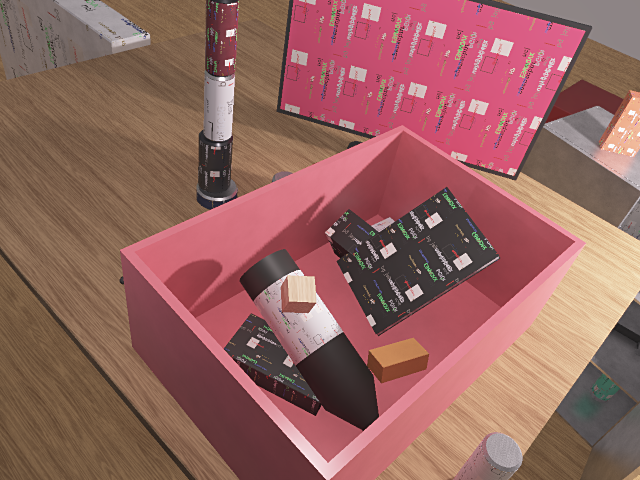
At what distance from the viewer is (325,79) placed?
1.229m

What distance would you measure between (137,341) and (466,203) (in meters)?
0.623

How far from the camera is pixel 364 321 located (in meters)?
0.997

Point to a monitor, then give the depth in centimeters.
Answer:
(430, 72), 115.5 centimeters

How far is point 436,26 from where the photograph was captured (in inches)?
43.04

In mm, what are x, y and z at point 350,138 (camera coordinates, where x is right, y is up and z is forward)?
(78, 261, 1430)

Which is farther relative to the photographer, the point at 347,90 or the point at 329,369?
the point at 347,90

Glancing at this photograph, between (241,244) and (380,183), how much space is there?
36.2 cm

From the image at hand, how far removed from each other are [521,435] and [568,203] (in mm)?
696

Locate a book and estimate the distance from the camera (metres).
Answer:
(416,261), 0.937 metres

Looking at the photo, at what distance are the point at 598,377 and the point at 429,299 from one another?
4.801 ft

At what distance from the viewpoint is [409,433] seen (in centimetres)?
76.7

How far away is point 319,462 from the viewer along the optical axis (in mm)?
573

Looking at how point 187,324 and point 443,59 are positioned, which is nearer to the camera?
point 187,324

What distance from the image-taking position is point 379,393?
2.935 ft

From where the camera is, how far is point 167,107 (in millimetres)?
1401

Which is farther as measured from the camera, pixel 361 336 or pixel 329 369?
pixel 361 336

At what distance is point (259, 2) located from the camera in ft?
13.337

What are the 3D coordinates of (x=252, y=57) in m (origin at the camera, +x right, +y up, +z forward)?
(-0.202, 0.547, 1.667)
